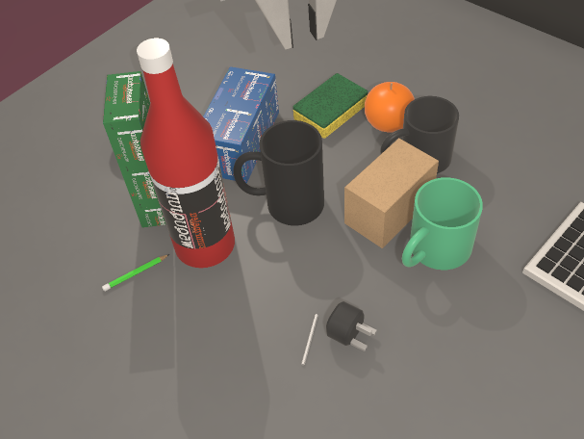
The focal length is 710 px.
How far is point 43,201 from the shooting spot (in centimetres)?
94.1

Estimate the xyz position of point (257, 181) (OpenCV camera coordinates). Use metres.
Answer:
(-0.046, -0.051, 0.940)

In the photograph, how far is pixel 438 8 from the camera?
1147mm

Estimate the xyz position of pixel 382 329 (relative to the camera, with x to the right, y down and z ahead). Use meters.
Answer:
(0.102, 0.124, 0.793)

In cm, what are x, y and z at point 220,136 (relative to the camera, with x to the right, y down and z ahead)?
(-9.0, -10.5, 89.4)

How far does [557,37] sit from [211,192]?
2.092ft

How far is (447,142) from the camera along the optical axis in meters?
0.889

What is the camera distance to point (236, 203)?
3.015ft

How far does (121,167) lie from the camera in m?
0.814

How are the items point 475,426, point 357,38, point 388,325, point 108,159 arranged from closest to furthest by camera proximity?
point 475,426
point 388,325
point 108,159
point 357,38

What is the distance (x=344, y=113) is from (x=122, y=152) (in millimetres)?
332

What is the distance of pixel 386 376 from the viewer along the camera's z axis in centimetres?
75.8

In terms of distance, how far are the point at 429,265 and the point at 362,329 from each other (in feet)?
0.433

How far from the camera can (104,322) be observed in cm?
82.0

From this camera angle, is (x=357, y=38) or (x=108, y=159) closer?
(x=108, y=159)

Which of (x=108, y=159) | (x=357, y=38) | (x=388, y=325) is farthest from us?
(x=357, y=38)

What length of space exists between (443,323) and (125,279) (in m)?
0.377

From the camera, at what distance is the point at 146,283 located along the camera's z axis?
2.791 feet

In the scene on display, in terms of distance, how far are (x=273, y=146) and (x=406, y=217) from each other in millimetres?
184

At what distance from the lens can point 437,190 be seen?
32.79 inches

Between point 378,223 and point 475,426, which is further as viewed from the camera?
point 378,223

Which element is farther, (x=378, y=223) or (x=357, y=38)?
(x=357, y=38)

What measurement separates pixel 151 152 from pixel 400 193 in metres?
0.291
